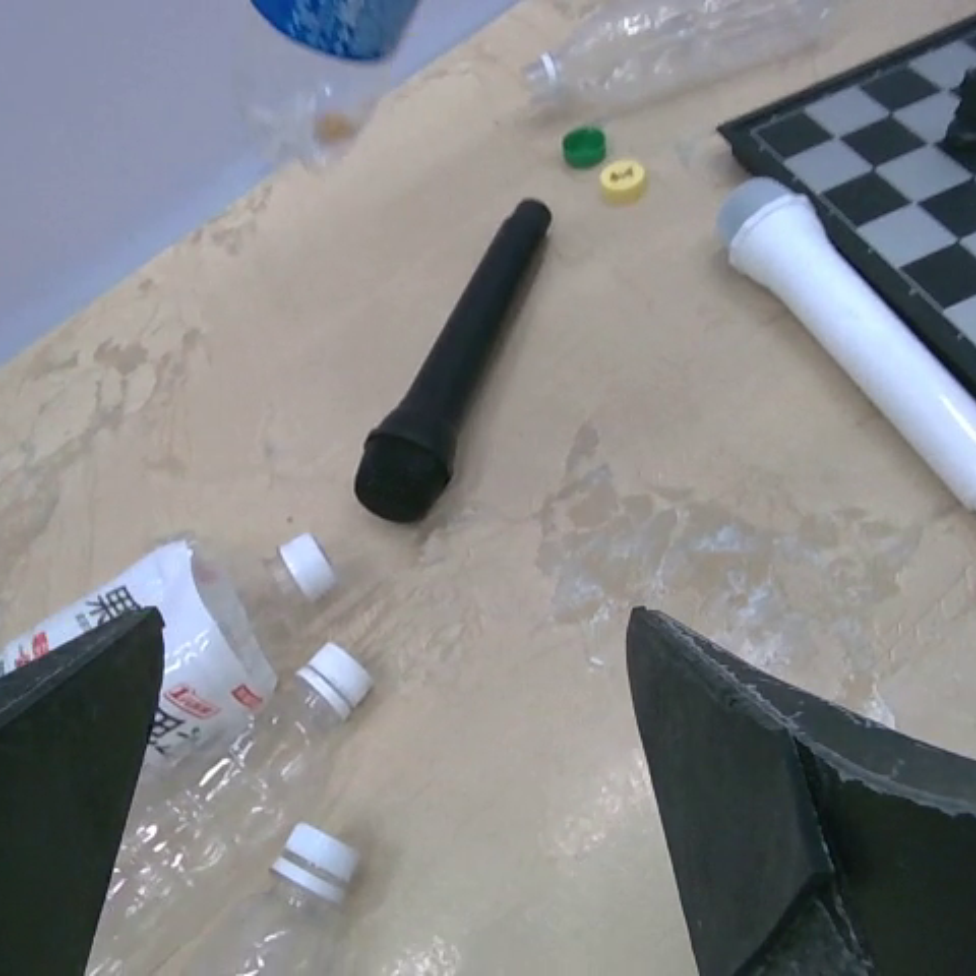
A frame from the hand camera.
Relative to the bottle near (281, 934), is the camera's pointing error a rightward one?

yes

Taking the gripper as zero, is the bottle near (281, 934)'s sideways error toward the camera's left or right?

left

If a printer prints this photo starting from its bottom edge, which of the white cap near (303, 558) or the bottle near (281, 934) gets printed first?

the bottle

